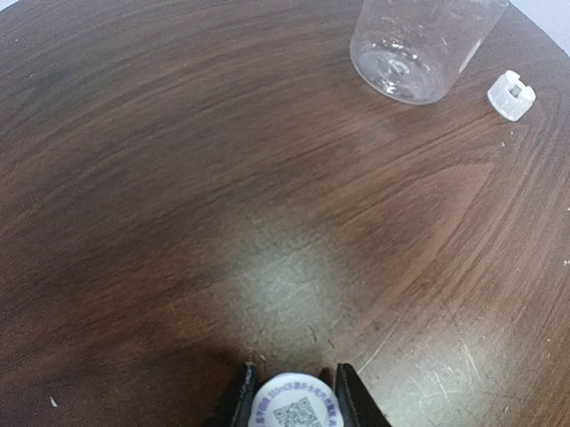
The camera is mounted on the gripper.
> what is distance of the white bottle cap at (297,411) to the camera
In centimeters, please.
8.1 centimeters
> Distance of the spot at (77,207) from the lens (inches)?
4.3 inches
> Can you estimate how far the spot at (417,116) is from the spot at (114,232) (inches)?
6.6 inches
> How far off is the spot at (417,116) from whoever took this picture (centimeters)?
15.8 centimeters
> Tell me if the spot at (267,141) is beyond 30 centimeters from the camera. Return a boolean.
False
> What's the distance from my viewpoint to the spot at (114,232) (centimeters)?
10.8 centimeters
